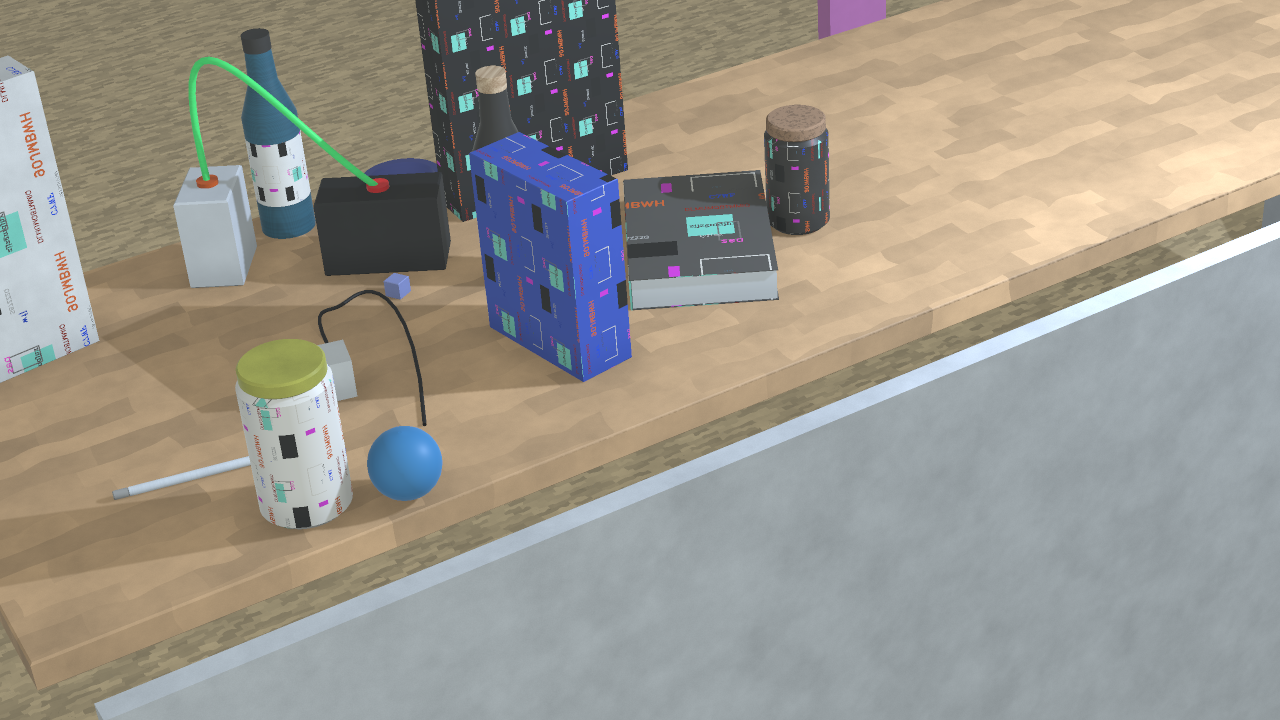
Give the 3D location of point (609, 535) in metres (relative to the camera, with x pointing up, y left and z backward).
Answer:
(-0.125, 0.022, -1.450)

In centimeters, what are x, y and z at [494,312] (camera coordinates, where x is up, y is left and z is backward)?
(4.8, 14.6, -204.3)

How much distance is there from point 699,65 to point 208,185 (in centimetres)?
219.1

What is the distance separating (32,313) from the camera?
202.5 cm

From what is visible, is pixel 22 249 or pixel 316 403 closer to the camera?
pixel 316 403

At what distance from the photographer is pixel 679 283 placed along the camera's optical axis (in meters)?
2.060

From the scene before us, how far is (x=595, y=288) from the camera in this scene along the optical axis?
6.319ft

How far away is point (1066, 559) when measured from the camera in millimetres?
1747

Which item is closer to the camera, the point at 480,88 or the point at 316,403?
the point at 316,403

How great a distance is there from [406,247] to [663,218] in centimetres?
27.4

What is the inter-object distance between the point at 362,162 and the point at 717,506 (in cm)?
255.2

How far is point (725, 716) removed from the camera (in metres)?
1.602

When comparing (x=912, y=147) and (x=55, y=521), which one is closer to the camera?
(x=55, y=521)

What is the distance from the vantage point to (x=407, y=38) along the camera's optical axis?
442.5cm

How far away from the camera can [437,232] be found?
2142mm

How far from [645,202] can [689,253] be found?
12.5 centimetres

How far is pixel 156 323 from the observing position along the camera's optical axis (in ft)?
6.930
